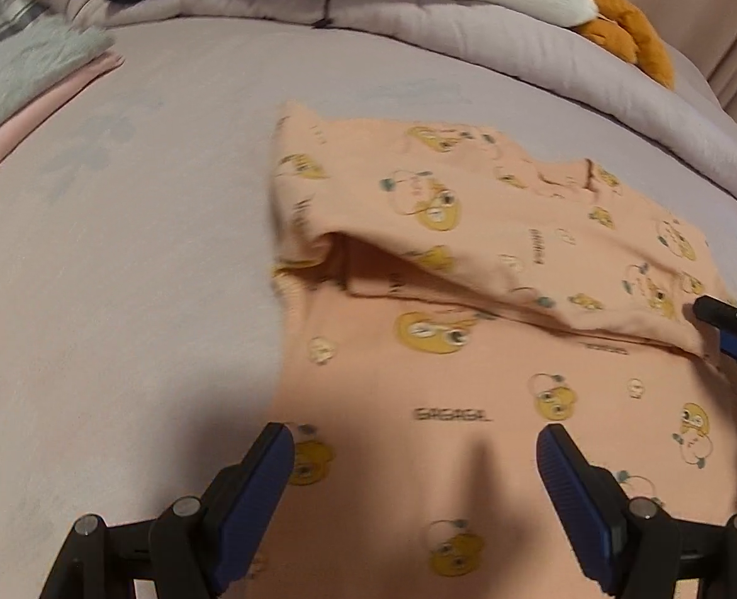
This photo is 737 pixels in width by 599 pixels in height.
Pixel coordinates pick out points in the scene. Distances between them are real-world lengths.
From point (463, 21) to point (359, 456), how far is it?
1.498 ft

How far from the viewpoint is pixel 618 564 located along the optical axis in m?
0.050

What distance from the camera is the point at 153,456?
0.124 m

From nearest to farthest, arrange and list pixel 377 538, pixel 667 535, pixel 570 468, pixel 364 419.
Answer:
pixel 667 535 → pixel 570 468 → pixel 377 538 → pixel 364 419

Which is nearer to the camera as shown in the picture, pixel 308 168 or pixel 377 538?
pixel 377 538

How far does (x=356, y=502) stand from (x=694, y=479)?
7.65 inches

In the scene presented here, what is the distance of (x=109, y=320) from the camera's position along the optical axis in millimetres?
151

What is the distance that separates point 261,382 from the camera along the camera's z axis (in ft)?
0.490

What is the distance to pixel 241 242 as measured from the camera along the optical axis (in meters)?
0.185

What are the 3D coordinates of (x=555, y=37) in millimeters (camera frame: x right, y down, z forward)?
(214, -332, 356)

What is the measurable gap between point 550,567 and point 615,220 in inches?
9.96

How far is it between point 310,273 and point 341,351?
4.1 cm

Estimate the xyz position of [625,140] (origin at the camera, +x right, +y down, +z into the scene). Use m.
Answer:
(0.307, -0.205, 0.370)

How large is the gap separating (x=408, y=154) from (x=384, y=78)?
0.132m

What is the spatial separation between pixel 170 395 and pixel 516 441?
0.146m

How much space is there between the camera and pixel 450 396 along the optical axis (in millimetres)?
156

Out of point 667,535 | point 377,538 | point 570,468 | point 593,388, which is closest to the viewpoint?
point 667,535

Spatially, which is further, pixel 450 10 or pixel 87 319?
pixel 450 10

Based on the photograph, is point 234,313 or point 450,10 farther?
point 450,10

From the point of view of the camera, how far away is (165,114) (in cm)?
24.4

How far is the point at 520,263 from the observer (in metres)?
0.196

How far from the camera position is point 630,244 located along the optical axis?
0.787 feet

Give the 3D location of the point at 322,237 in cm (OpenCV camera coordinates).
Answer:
(-2.0, -2.6, 16.2)
